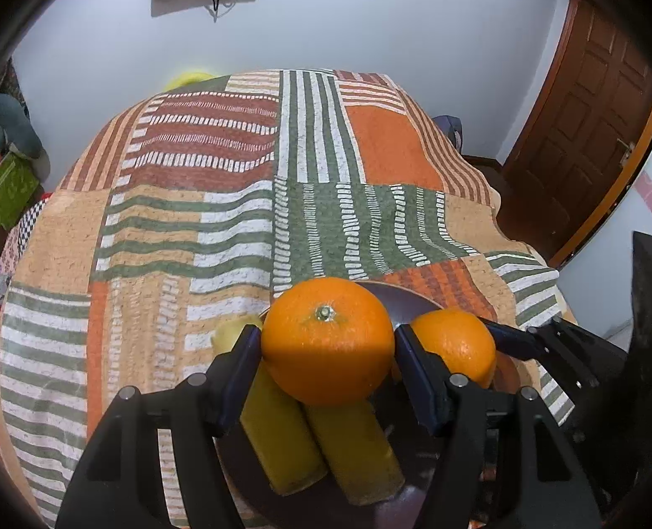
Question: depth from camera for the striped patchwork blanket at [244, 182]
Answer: ~0.252 metres.

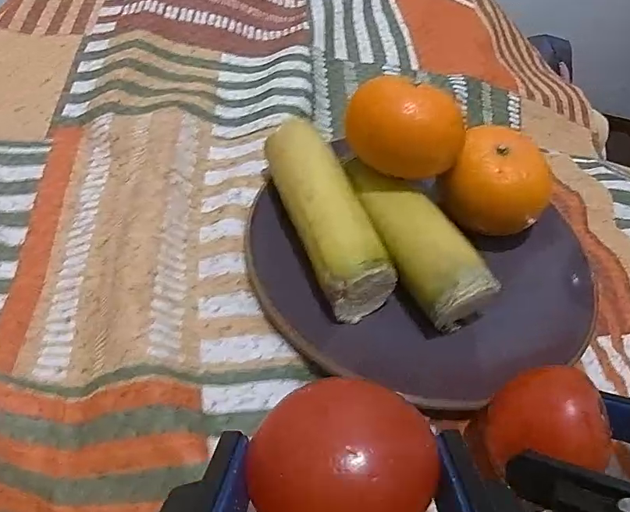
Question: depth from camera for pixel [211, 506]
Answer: ~0.080 metres.

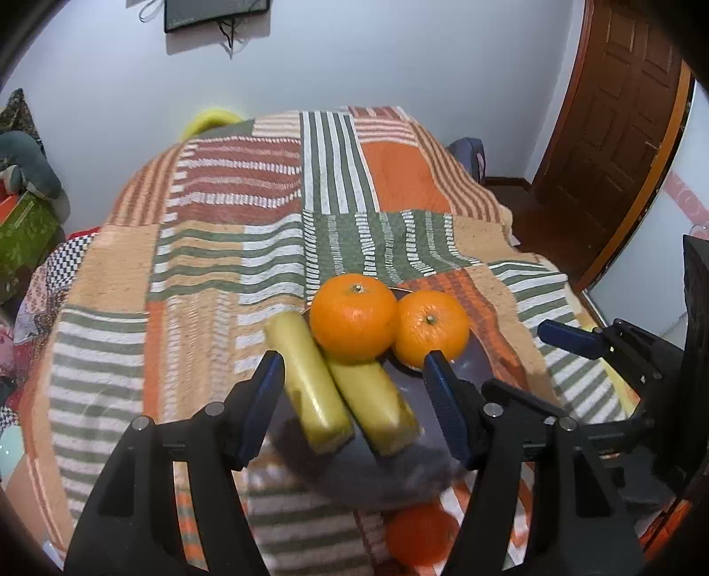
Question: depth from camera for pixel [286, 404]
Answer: ~0.197 metres.

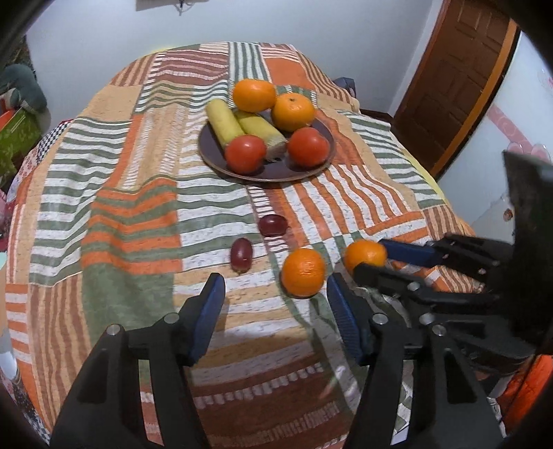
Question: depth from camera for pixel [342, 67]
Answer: ~1.301 metres.

